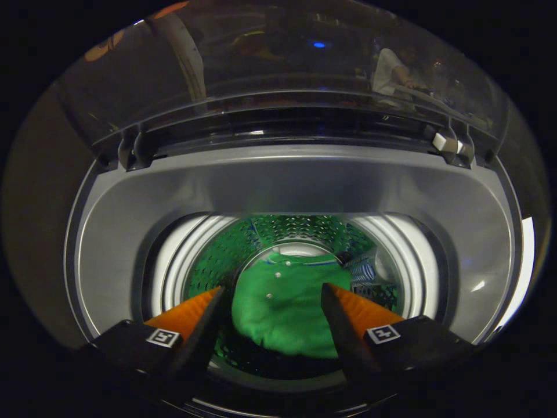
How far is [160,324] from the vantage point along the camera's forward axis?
2.91 inches

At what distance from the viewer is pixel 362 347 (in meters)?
0.060

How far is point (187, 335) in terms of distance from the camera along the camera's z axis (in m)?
0.070

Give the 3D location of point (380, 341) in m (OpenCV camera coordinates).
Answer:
(0.047, 0.068, 0.056)

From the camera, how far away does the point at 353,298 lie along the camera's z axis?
4.71 inches

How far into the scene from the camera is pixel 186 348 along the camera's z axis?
2.25 inches

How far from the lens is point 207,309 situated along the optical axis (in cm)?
10.6

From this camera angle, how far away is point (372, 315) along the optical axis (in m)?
0.091

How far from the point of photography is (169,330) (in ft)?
0.231

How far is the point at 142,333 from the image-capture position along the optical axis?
54 mm
